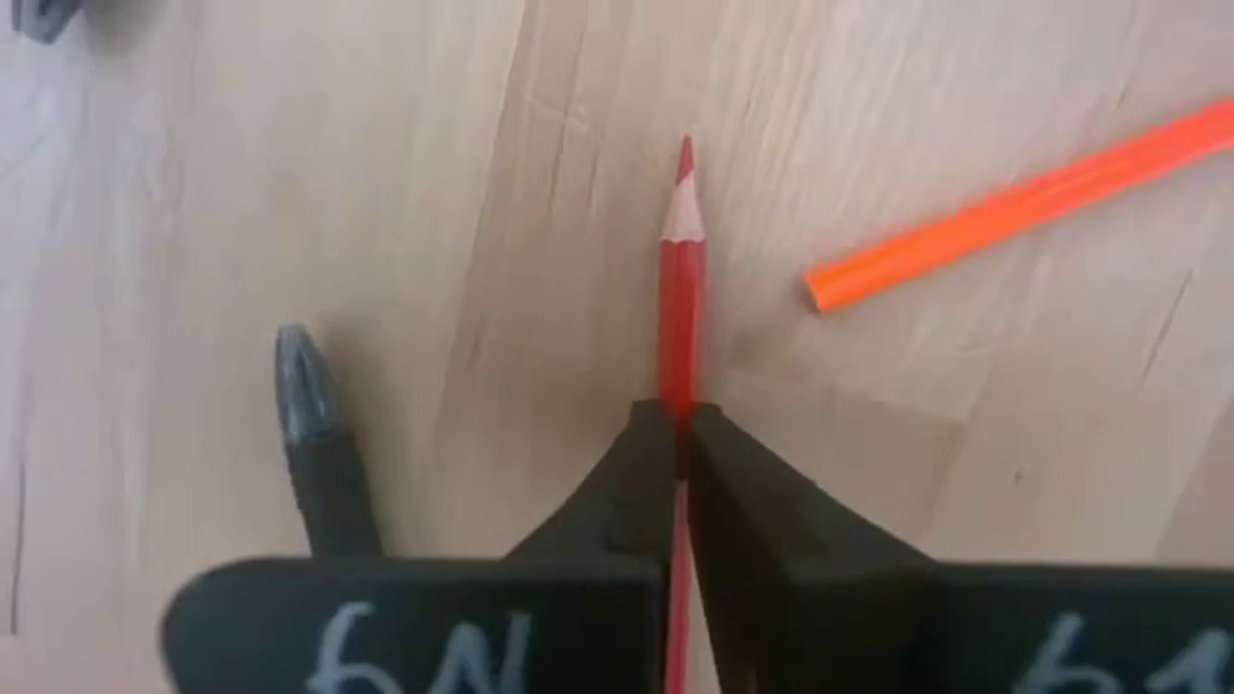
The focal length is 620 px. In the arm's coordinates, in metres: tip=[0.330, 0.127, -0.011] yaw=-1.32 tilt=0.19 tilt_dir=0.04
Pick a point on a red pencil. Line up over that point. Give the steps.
Red pencil: pixel (679, 290)
Where the gripper would land: (675, 450)
Error right in the image ≈ -0.001 m
Error up in the image ≈ 0.029 m
Image right, in the arm's axes = (cos(yaw), sin(yaw)) = (cos(-1.32), sin(-1.32)) = (0.248, -0.969)
Image up, in the arm's axes = (-sin(yaw), cos(yaw)) = (0.969, 0.248)
Move = error right · image right + error up · image up = -0.001 · (0.248, -0.969) + 0.029 · (0.969, 0.248) = (0.028, 0.008) m
Target = tip + move = (0.330, 0.127) + (0.028, 0.008) = (0.358, 0.135) m
Distance to move = √(0.028² + 0.008²) = 0.029 m
Lined up to begin with (within 0.02 m)? 0.029 ≥ 0.02, so no
